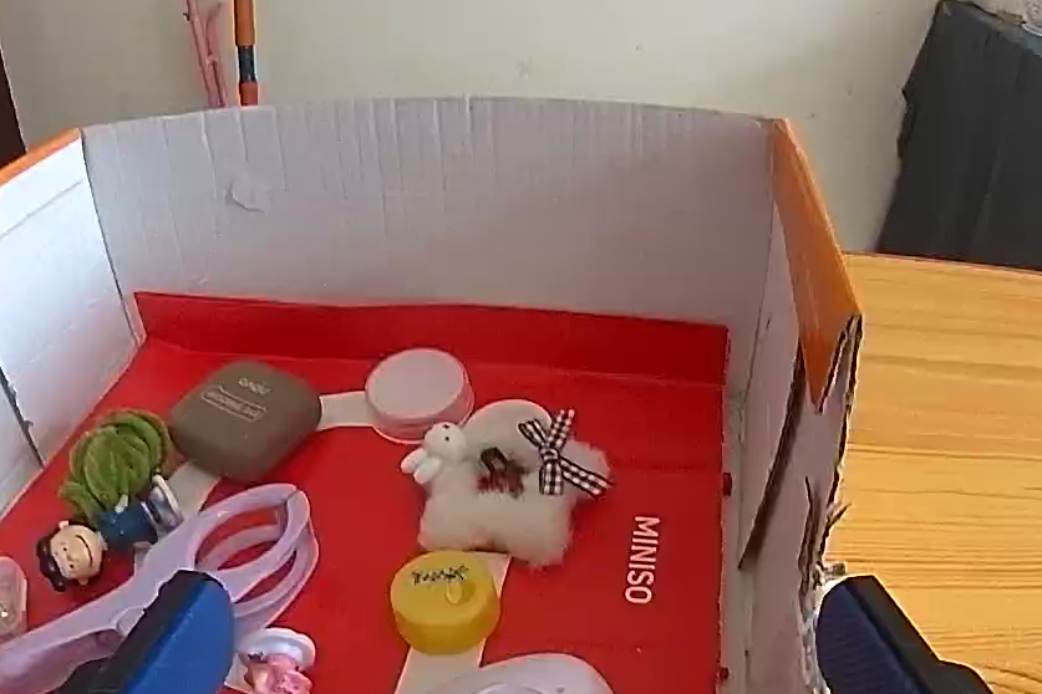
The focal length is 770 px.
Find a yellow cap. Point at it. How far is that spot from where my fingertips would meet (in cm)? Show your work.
Where the fingertips would meet: pixel (525, 581), depth ~ 12.9 cm
Yellow cap: pixel (447, 600), depth ~ 20.1 cm
Ahead = object depth - fingertip depth = 20.1 - 12.9 = 7.2 cm
Right of the fingertips ~ -2.0 cm
Down from the fingertips ~ 2.6 cm
Distance = sqrt(ahead**2 + right**2 + down**2) = sqrt(7.2**2 + (-2.0)**2 + 2.6**2) = 7.9 cm
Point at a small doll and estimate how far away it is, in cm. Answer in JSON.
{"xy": [80, 547], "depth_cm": 20.8}
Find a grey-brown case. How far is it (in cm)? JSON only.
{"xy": [244, 417], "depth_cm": 25.8}
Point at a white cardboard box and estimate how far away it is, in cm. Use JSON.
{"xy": [403, 187], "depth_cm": 27.3}
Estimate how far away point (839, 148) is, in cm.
120.1
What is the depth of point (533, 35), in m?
1.181
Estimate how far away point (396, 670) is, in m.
0.196
